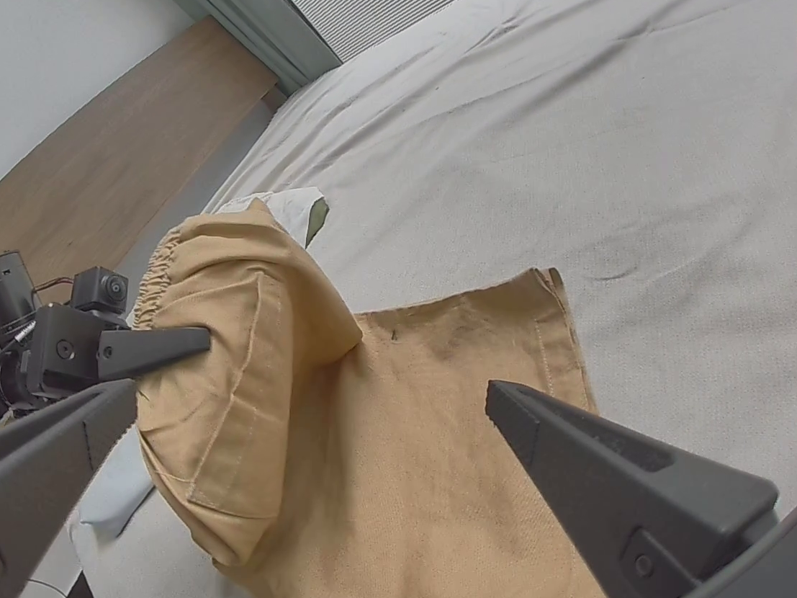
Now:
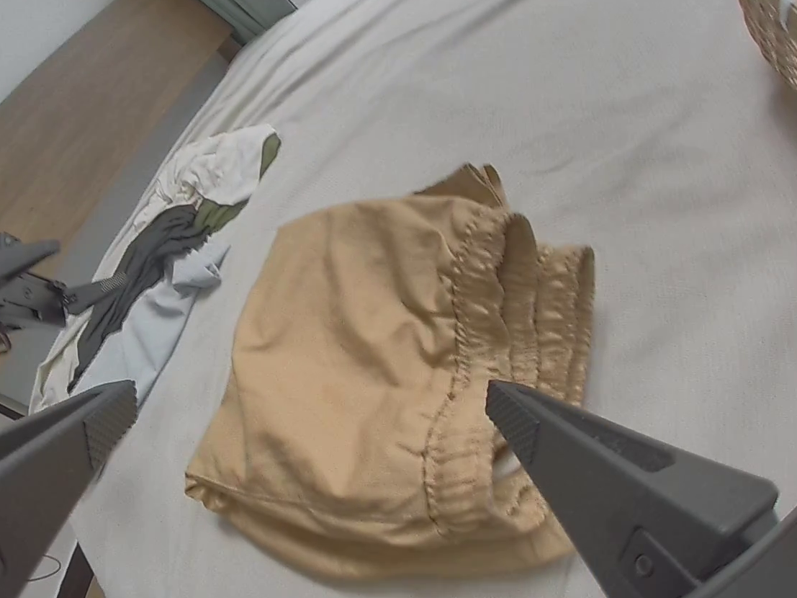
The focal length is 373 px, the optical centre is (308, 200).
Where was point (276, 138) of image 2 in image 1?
[324, 204]
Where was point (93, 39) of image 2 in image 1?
[141, 82]
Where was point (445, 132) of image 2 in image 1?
[505, 223]
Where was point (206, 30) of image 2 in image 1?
[253, 79]
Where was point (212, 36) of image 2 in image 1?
[258, 85]
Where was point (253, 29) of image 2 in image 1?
[299, 80]
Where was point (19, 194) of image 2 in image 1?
[58, 229]
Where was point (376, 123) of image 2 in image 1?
[432, 202]
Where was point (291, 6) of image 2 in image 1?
[337, 60]
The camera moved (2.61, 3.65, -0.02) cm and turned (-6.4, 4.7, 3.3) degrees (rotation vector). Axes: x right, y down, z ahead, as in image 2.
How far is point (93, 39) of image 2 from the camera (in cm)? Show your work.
In image 1: (141, 82)
Lens distortion: too large to triangulate
Depth by eye ≈ 103.1 cm
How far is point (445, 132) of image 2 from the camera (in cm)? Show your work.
In image 1: (505, 223)
Lens distortion: too large to triangulate
Depth by eye ≈ 32.4 cm
